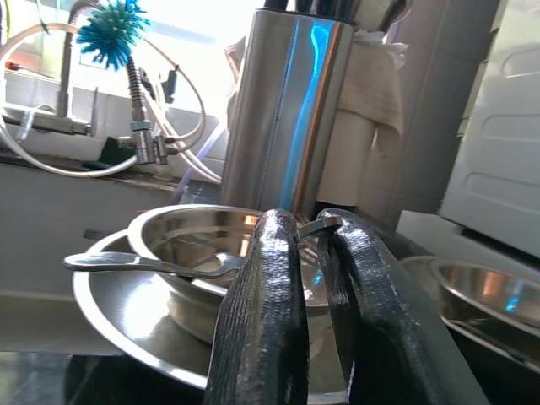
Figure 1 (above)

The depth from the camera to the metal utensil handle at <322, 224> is 8.8 centimetres.
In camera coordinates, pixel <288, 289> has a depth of 6.3 centimetres.
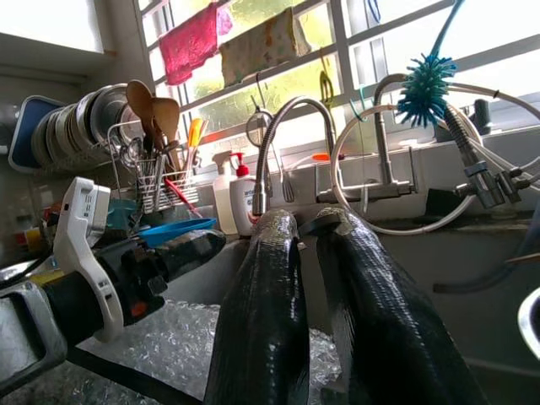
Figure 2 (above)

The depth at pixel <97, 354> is 23.0 centimetres.
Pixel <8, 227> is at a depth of 102.2 centimetres.
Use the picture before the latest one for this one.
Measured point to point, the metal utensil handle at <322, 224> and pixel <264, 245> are 2.0 centimetres apart.
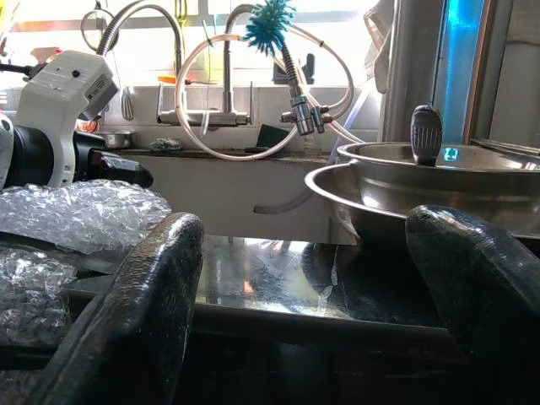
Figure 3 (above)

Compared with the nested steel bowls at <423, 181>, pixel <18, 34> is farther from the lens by 58.3 centimetres.
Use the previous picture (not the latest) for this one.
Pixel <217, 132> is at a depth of 90.7 centimetres.
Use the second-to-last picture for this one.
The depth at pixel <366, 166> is 66.4 centimetres.
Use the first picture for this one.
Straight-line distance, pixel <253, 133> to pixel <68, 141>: 37.8 centimetres.
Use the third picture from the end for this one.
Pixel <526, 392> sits 18.0 centimetres from the camera.
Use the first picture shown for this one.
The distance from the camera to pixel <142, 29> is 41.5 centimetres.
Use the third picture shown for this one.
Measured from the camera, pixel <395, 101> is 38.4 centimetres away.
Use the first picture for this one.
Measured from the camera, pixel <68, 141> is 56.3 centimetres away.
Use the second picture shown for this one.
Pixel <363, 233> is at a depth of 7.9 centimetres.
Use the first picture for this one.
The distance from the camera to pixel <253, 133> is 36.6 centimetres.
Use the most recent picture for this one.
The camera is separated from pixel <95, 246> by 17.3 centimetres.
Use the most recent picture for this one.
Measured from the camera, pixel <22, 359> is 14.7 centimetres away.
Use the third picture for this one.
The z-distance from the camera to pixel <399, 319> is 13.4 centimetres.
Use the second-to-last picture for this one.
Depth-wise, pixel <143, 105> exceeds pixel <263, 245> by 69.0 centimetres.
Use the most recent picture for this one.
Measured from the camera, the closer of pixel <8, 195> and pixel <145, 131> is pixel <8, 195>.
